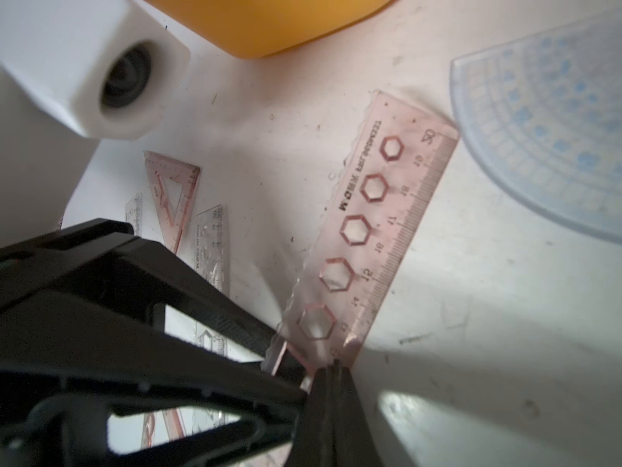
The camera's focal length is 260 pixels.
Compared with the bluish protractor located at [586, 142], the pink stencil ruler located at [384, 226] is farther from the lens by 0.03 meters.
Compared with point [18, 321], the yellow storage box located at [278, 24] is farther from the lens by 0.05 meters.
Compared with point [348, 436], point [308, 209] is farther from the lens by 0.05 meters.
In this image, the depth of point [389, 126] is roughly 0.09 meters.
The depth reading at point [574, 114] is 0.06 meters.
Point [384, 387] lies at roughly 0.09 meters from the camera.
